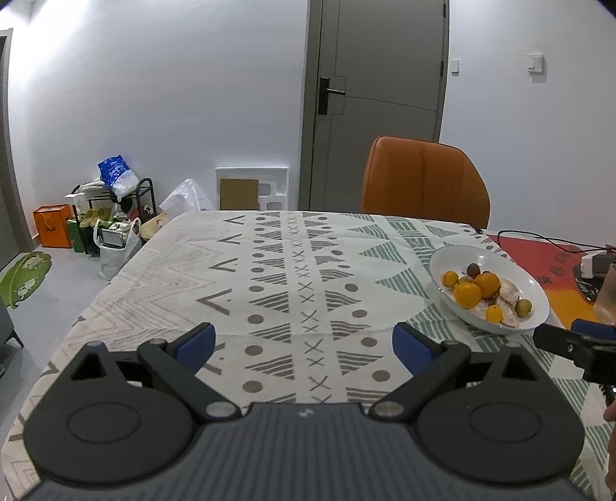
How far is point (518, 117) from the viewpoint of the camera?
84.6 centimetres

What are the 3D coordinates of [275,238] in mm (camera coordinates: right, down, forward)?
(-51, -32, 479)

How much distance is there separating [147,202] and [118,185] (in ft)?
0.874

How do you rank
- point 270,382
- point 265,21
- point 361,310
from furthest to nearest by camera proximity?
point 265,21
point 361,310
point 270,382

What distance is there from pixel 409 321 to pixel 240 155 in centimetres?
154.9

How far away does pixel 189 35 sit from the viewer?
1.194 meters

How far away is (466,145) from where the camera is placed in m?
1.287

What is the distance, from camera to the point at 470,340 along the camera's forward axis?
0.953ft

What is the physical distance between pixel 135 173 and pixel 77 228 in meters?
0.619

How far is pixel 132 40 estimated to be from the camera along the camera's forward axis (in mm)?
1139

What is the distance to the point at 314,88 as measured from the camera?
143.0 cm

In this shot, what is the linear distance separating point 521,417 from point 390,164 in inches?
31.47

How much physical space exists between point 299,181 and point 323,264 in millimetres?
1381

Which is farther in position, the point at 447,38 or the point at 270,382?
the point at 447,38

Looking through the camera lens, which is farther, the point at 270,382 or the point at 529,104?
the point at 529,104

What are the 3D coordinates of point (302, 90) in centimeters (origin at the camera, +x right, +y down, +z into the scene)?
(-1.7, -94.7, 143.3)

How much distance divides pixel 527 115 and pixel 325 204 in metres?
1.286

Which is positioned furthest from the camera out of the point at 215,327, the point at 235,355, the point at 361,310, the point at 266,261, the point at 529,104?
the point at 529,104

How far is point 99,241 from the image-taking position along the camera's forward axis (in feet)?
4.577

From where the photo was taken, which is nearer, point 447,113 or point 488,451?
point 488,451

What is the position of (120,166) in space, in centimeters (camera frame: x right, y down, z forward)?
(-118.7, -58.4, 149.3)

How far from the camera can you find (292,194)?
5.709 feet

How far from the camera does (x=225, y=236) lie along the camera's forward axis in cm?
47.7
